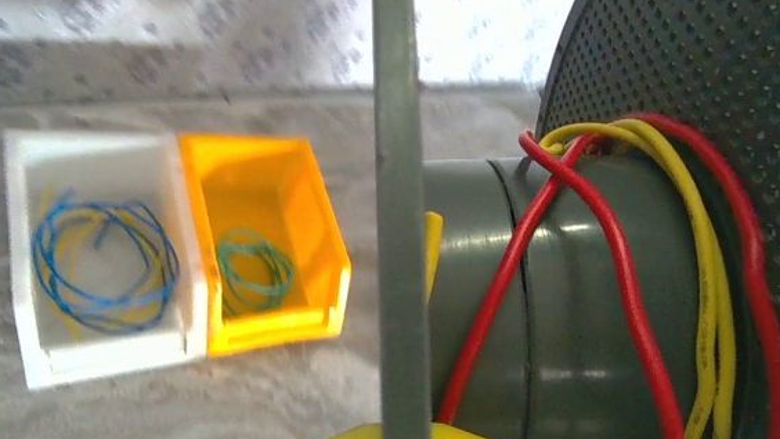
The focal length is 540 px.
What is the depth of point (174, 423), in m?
0.42
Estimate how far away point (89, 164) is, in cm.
43.4
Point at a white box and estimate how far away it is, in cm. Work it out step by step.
Position in the image: (112, 166)
Endpoints: (82, 132), (122, 372)
Apparent size = sqrt((122 - 82)**2 + (372 - 132)**2) = 243 px
True size ~ 18.7 cm
Distance = focal length * true size / apparent size = 540 * 18.7 / 243 = 41.6 cm
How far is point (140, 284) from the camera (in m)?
0.45
